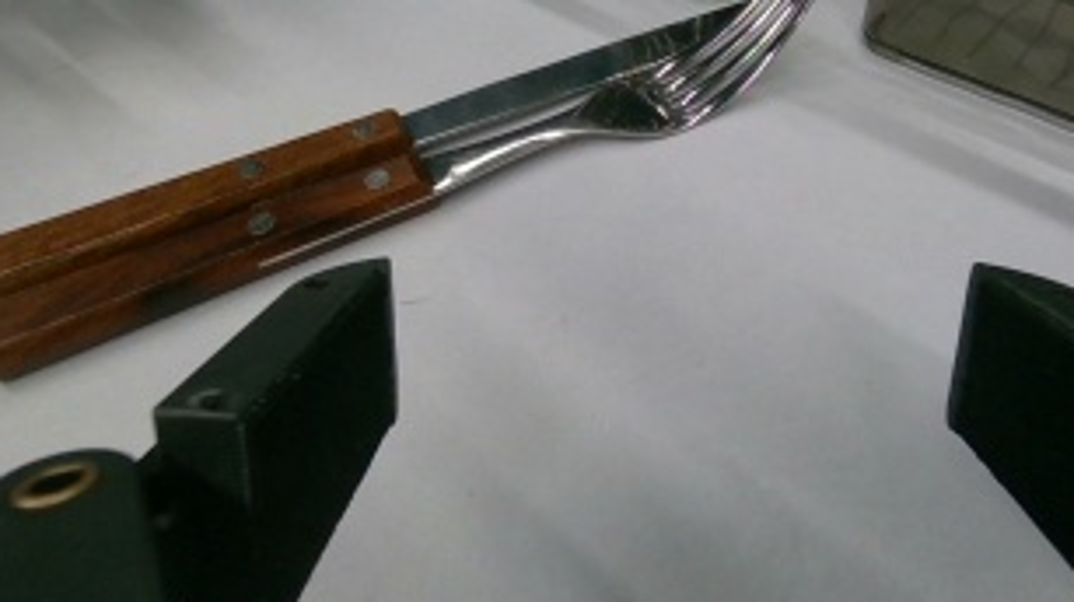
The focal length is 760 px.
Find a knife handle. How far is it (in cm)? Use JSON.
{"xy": [61, 316], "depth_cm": 15.3}
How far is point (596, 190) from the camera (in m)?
0.18
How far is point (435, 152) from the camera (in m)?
0.18
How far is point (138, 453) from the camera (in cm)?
13.9
